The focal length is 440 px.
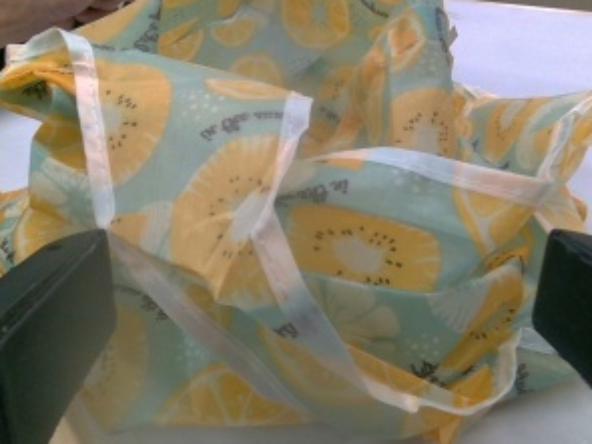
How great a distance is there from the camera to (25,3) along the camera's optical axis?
412 millimetres

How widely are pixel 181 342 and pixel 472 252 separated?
0.10 metres

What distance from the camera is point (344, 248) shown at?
0.13 meters

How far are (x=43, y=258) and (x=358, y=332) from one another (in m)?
0.09

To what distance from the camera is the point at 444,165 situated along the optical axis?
0.430 ft

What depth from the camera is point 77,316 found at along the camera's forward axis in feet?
0.24

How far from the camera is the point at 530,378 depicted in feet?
0.50

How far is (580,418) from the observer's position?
151 millimetres

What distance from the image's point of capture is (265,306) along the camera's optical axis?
0.10 metres

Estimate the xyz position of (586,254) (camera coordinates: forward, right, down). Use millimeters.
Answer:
(79, 52, 6)

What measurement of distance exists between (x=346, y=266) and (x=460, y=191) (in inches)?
1.60

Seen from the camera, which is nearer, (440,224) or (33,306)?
(33,306)

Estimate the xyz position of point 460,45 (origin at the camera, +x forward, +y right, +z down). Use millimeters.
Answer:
(398, 150, -161)

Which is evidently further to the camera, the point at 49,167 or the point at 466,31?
the point at 466,31

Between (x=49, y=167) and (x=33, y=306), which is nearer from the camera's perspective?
(x=33, y=306)

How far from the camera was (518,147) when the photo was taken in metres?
0.20

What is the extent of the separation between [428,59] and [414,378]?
130 millimetres

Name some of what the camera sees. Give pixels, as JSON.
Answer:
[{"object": "tote bag", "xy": [279, 205]}]
